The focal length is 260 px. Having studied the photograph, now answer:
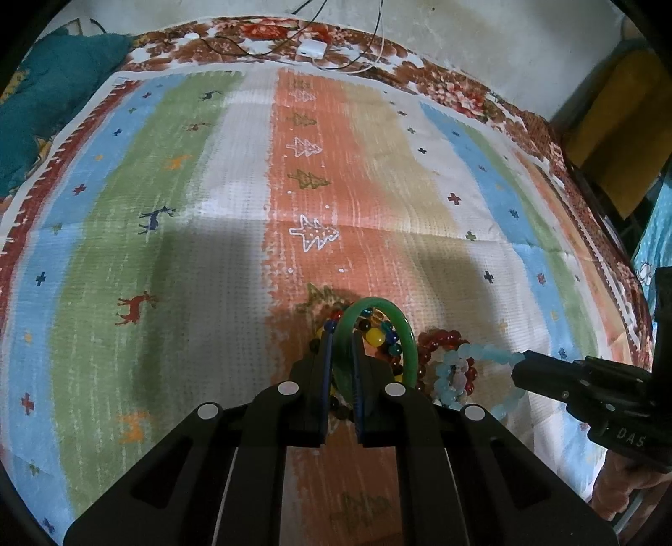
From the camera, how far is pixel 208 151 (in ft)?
0.756

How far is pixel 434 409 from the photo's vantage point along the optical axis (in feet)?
0.223

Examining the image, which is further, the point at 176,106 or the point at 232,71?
the point at 232,71

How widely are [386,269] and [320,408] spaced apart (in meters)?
0.164

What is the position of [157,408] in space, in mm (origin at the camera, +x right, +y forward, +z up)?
(-115, 117, -82)

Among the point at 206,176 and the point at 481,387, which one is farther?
the point at 206,176

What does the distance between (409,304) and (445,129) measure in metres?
0.440

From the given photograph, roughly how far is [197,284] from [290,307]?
71 mm

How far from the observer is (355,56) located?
1.689 ft

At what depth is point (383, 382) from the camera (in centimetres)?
8.4

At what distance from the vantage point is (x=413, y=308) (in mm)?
211

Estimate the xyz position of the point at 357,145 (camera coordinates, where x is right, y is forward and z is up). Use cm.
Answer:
(2.2, 31.1, 17.6)

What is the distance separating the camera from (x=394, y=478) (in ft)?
0.451

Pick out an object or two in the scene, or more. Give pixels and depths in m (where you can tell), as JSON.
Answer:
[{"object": "white charger", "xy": [312, 49]}, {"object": "green bangle", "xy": [410, 332]}, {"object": "striped cloth", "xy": [235, 235], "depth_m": 0.194}, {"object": "teal pillow", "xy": [51, 97]}]

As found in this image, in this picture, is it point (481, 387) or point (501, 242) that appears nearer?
point (481, 387)

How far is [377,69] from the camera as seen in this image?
1.681 feet

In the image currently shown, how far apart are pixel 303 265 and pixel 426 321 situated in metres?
0.112

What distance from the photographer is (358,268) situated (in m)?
0.215
